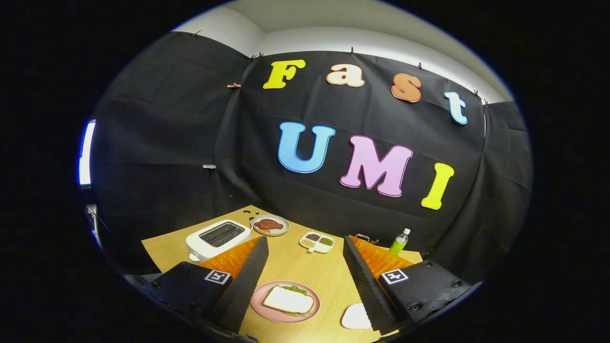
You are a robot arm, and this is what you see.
From where the picture was taken, the white toaster @ (216,238) is about 35 cm away.
A straight line from the surface at (305,273) to the white toaster @ (216,238) would be 34 cm long.
In this image, the depth of the surface at (298,92) is roughly 83 cm.
Measured from the camera, the surface at (301,258) is 55 cm away.
Of the surface at (366,205) and the surface at (257,130), the camera is closer to the surface at (366,205).
